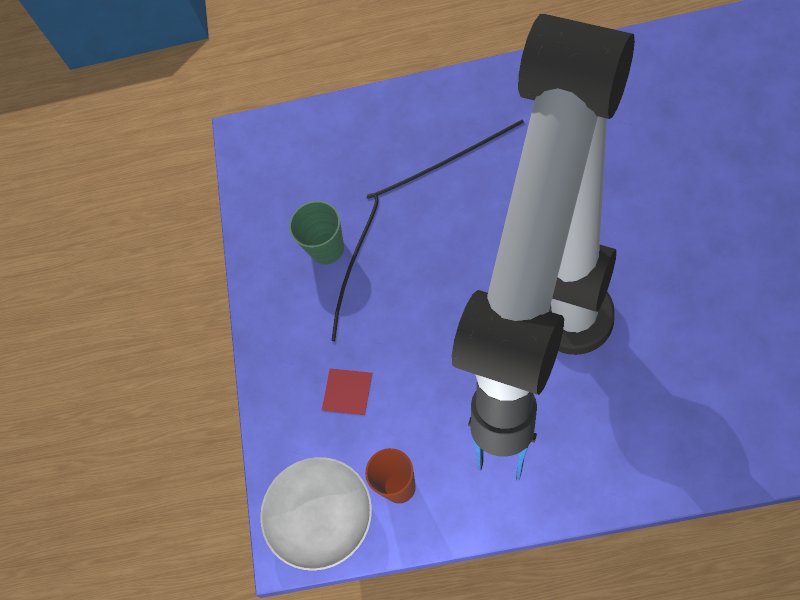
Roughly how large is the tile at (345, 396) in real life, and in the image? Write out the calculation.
Actual span: about 7.0 cm
Endpoints: (344, 412), (349, 370)
Apparent span = sqrt((349 - 344)^2 + (412 - 370)^2) = 42 px
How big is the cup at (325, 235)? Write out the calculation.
Actual span: about 10.2 cm
Endpoints: (298, 208), (342, 252)
Apparent span = sqrt((342 - 298)^2 + (252 - 208)^2) = 62 px
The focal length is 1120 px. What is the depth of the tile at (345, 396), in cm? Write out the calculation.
Depth = focal length * actual span / apparent span = 1120 * 7.0 / 42 = 186.7 cm
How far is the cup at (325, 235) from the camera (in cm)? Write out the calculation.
Depth = focal length * actual span / apparent span = 1120 * 10.2 / 62 = 184.3 cm
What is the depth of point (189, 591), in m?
2.422
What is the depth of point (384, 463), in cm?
168.4
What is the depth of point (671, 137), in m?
1.883
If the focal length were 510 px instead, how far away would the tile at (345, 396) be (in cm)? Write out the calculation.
Depth = focal length * actual span / apparent span = 510 * 7.0 / 42 = 85.0 cm
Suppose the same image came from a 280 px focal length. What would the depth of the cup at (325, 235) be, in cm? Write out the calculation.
Depth = focal length * actual span / apparent span = 280 * 10.2 / 62 = 46.1 cm
